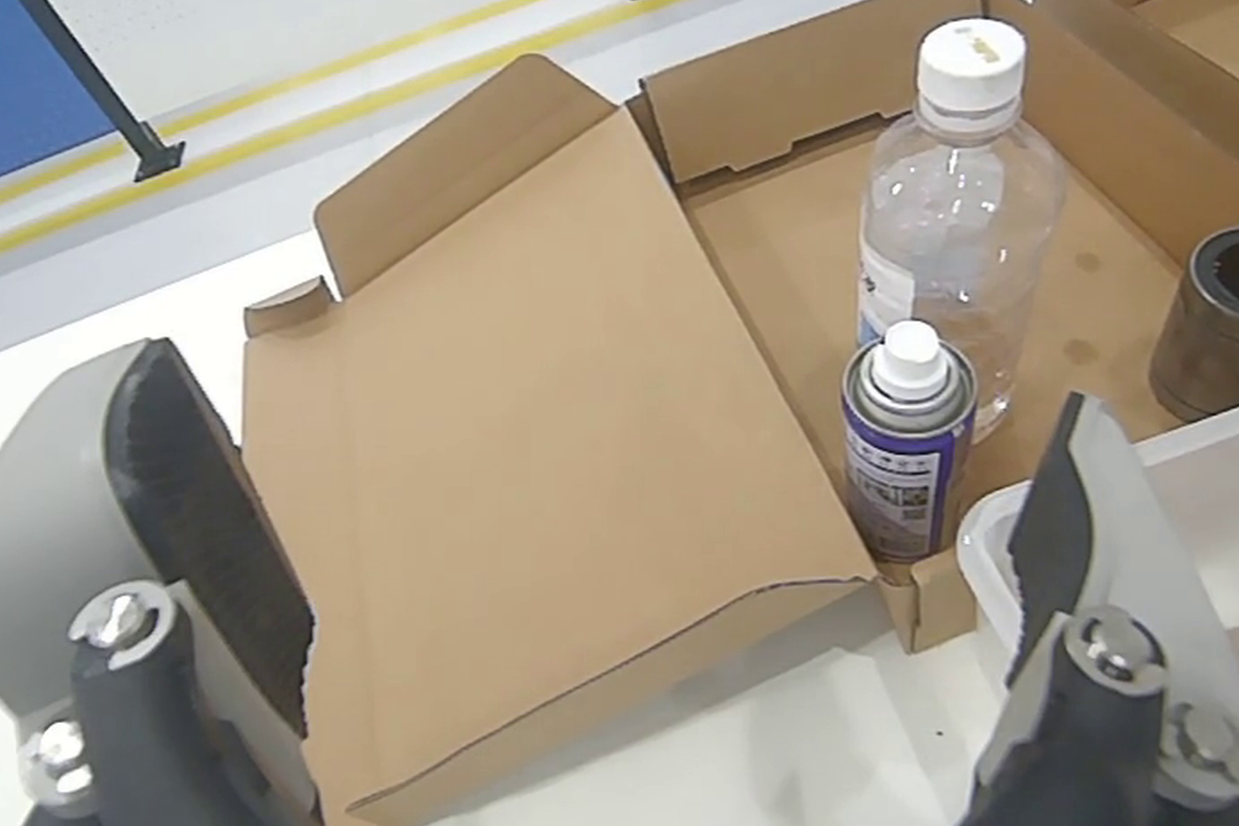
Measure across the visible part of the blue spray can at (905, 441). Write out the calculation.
Physical size ~ 4.2 cm
Opposite edges: (845, 445), (971, 437)
Size in pixels = sqrt((971 - 845)**2 + (445 - 437)**2) = 126 px
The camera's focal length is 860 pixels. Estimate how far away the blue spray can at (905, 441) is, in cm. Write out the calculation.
Depth = focal length * physical size / size in pixels = 860 * 4.2 / 126 = 28.7 cm
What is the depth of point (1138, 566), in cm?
9.2
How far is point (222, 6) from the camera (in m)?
2.208
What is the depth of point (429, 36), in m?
2.411
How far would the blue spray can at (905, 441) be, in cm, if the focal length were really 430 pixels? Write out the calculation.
Depth = focal length * physical size / size in pixels = 430 * 4.2 / 126 = 14.3 cm
